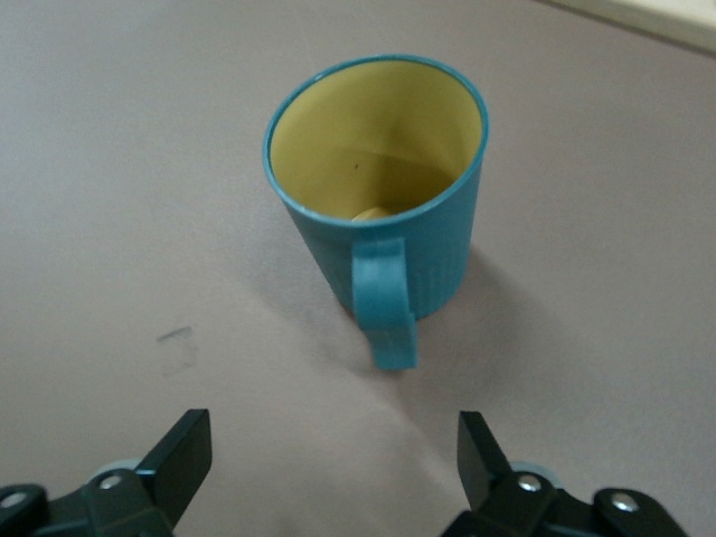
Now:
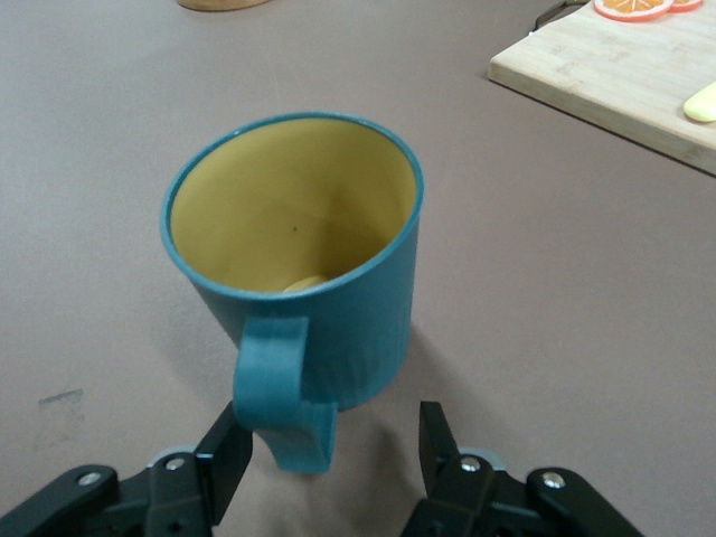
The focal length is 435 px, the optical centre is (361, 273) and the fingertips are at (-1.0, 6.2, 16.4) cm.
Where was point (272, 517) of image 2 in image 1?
[371, 409]
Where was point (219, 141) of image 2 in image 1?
[303, 86]
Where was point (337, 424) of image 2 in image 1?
[416, 331]
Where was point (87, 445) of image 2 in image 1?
[207, 369]
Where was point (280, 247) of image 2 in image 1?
[346, 184]
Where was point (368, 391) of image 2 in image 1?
[439, 301]
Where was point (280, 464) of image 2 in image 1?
[377, 363]
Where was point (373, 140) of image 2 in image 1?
[434, 77]
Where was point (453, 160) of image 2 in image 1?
[487, 82]
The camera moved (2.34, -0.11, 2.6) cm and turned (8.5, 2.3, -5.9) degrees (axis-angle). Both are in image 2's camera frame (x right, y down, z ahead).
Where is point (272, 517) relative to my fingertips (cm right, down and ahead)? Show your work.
In image 1: (371, 409)
Lens distortion: small
With the camera's turn undone = (371, 409) rotated by (-8.5, -2.3, 5.9) degrees = (335, 483)
Shift in x = 335 - 272 = 63 px
Pixels from centre = 335 - 361 = -26 px
Depth = (focal length × move right - pixels from centre × move ahead) / shift = (435 × 2.34 - (-26) × 2.6) / 63 = (1017.9 - (-67.6)) / 63 = 1085.5 / 63 = 17.2 cm
Right of the camera = (x - centre x) × depth / focal length = (272 - 361) × 17.2 / 435 = -3.5 cm
Down from the camera = (y - centre y) × depth / focal length = (517 - 273) × 17.2 / 435 = 9.6 cm
From the fingertips = (right, down, depth) - fingertips = (-3.5, 9.6, 17.2) - (-1.0, 6.2, 16.4) = (-2.5, 3.4, 0.8) cm
Would closing now pinch that exact spot? no
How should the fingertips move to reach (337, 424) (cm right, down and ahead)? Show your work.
In image 1: (416, 331)
Lens distortion: small
With the camera's turn undone = (416, 331) rotated by (-8.5, -2.3, 5.9) degrees = (390, 403)
Shift in x = 390 - 337 = 53 px
Pixels from centre = 390 - 361 = 29 px
Depth = (focal length × move right - pixels from centre × move ahead) / shift = (435 × 2.34 - 29 × 2.6) / 53 = (1017.9 - 75.4) / 53 = 942.5 / 53 = 17.8 cm
Right of the camera = (x - centre x) × depth / focal length = (337 - 361) × 17.8 / 435 = -1.0 cm
Down from the camera = (y - centre y) × depth / focal length = (424 - 273) × 17.8 / 435 = 6.2 cm
From the fingertips = (right, down, depth) - fingertips = (-1.0, 6.2, 17.8) - (-1.0, 6.2, 16.4) = (0.0, 0.0, 1.4) cm
Would closing now pinch that exact spot? maybe
